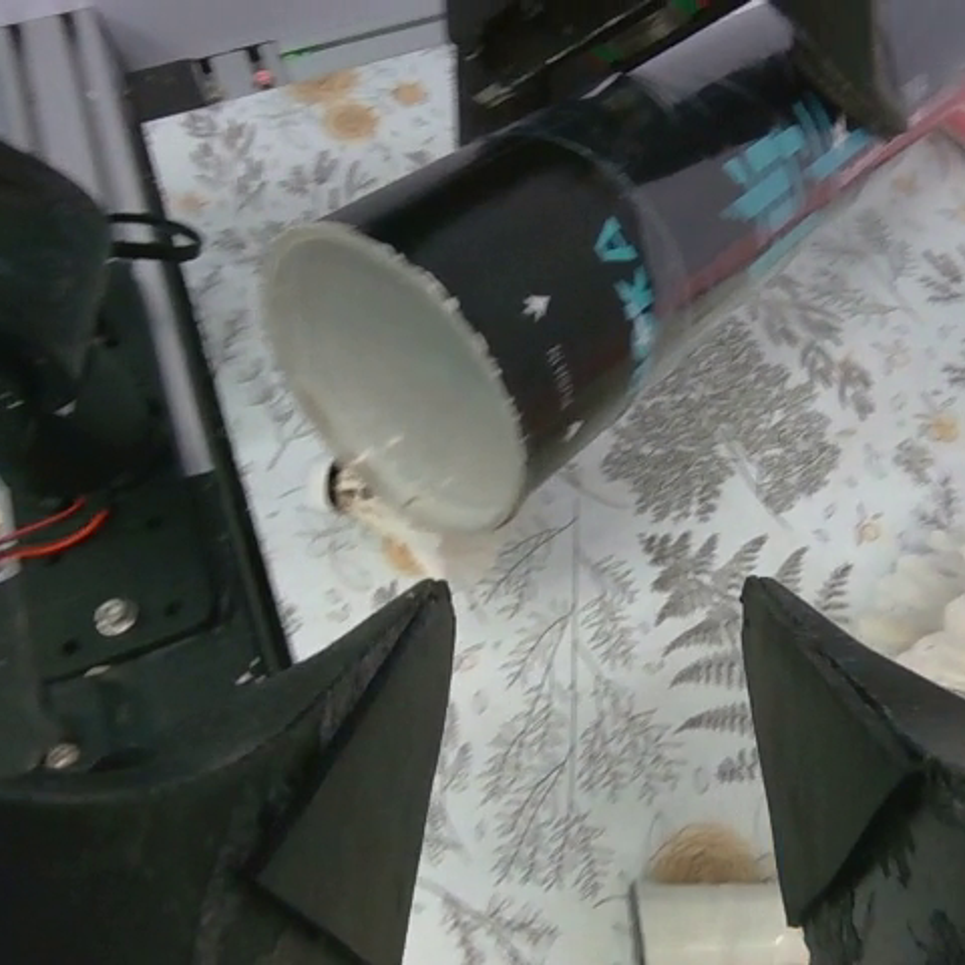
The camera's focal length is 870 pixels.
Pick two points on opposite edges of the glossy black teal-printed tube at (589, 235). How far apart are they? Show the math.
Real size ≈ 14.5 cm
Endpoints: (323, 431), (804, 78)
Apparent size = √((804 − 323)² + (431 − 78)²) = 597 px
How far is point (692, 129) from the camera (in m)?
0.192
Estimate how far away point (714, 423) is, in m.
0.398
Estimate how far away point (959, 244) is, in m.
0.450
